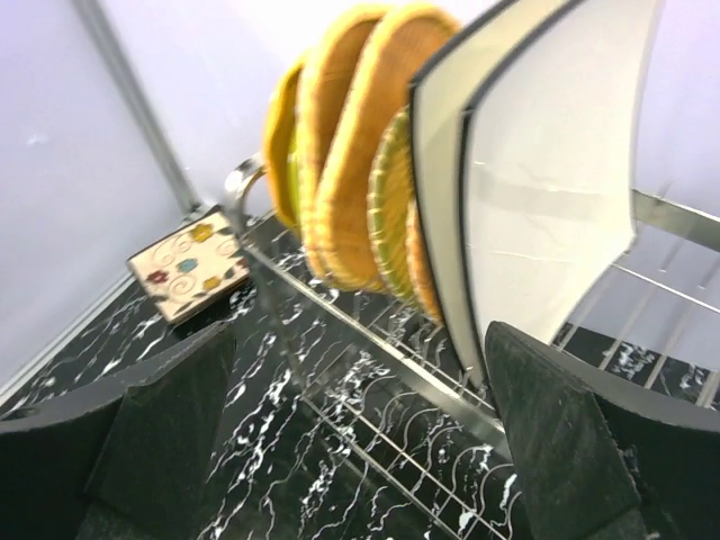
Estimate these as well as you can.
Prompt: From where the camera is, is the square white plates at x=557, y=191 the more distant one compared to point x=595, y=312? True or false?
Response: False.

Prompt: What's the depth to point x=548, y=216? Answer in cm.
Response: 25.9 centimeters.

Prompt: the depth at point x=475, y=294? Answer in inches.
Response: 8.3 inches.

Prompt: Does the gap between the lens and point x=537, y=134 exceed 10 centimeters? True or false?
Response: True.

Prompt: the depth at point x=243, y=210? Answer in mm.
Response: 369 millimeters.

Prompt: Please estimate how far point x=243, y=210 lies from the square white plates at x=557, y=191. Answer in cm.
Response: 24.2 centimeters.

